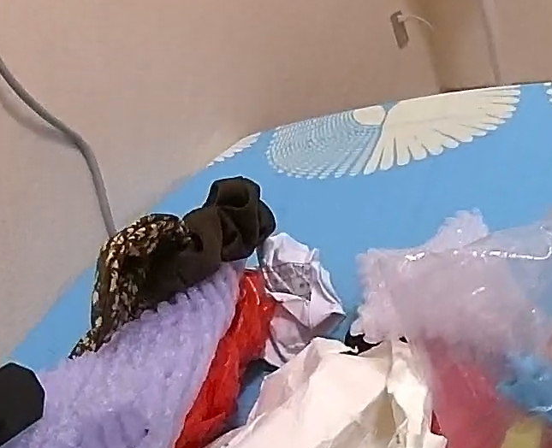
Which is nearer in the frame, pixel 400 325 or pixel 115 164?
pixel 400 325

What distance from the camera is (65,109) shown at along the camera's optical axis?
435 millimetres

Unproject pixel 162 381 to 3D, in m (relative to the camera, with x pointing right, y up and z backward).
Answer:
(-0.037, -0.047, -0.157)

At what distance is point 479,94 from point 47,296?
43.2cm

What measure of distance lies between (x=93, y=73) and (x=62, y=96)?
0.143 ft

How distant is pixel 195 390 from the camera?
0.17 metres

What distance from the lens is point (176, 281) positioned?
19.7 centimetres

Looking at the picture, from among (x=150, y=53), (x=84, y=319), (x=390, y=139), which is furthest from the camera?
(x=150, y=53)

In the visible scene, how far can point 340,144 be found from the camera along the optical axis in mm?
498

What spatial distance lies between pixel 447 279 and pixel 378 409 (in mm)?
42

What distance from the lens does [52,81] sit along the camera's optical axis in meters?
0.42

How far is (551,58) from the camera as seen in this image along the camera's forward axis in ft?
4.22

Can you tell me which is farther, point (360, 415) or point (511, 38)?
point (511, 38)

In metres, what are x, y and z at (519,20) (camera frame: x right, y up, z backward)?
(0.618, 0.599, -1.276)

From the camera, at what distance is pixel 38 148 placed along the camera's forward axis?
16.20 inches

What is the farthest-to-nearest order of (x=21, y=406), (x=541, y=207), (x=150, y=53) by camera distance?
(x=150, y=53), (x=541, y=207), (x=21, y=406)

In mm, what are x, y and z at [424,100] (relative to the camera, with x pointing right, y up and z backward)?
(144, 131, -517)

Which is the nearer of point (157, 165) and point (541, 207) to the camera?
point (541, 207)

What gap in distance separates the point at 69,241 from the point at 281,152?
23.0cm

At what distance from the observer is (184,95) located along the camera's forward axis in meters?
0.57

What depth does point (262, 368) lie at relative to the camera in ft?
0.80

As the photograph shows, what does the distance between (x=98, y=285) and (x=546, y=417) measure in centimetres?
15.5

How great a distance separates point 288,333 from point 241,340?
3.0 centimetres
